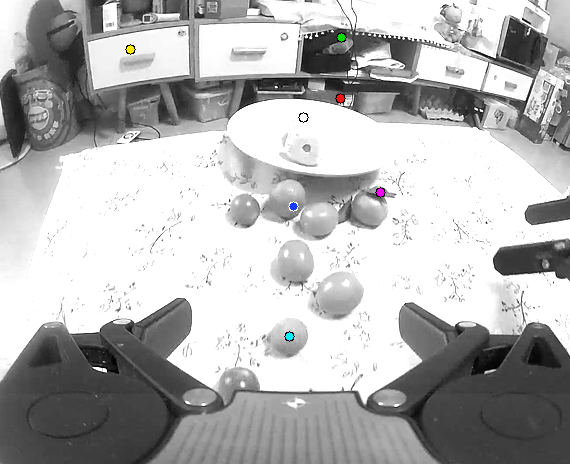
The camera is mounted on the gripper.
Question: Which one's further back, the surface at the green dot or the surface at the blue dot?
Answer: the surface at the green dot

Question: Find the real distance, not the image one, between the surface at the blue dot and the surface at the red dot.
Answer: 109.3 cm

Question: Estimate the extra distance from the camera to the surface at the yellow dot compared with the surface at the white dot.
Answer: 46.9 cm

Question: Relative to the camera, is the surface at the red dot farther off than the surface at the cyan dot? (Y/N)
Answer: Y

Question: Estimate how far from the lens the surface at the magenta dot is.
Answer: 31.5 cm

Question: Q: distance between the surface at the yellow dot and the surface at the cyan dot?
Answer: 109.4 cm

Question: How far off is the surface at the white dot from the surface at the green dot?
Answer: 88.0 cm

